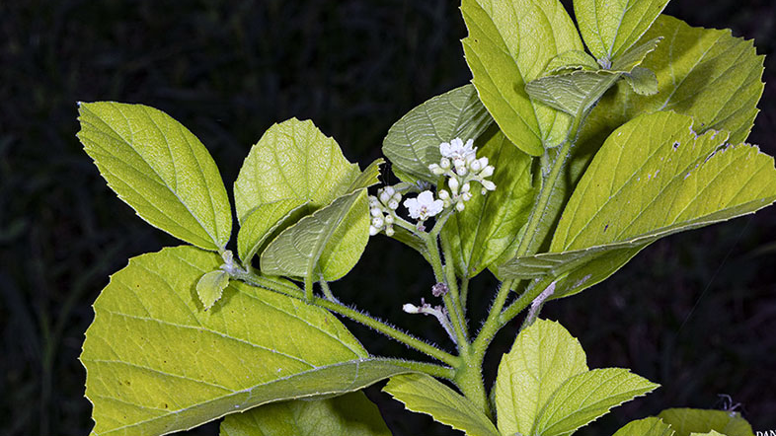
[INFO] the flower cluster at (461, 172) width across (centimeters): 1.3
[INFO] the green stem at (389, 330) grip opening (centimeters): 0.2
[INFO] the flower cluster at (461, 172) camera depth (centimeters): 28.6
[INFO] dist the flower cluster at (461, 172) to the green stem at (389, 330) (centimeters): 3.7
